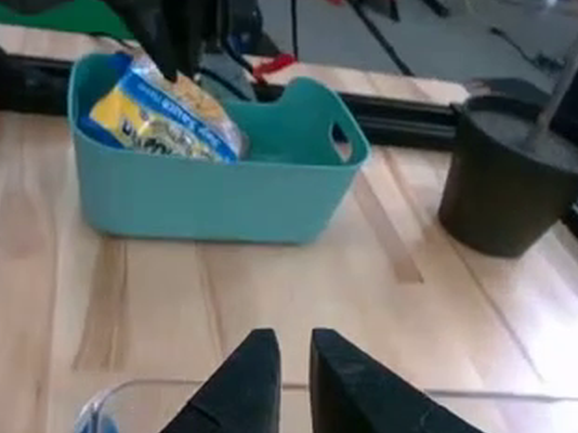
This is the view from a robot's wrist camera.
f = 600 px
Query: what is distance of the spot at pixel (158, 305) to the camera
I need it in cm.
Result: Roughly 36.9 cm
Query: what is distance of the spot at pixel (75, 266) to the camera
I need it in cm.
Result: Roughly 37.8 cm
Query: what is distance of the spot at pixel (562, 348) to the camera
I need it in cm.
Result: Roughly 43.3 cm
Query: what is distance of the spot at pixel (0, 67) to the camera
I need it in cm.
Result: Roughly 48.5 cm
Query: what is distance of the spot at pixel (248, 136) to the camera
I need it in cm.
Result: Roughly 52.0 cm
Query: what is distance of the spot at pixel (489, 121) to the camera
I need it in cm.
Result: Roughly 50.9 cm
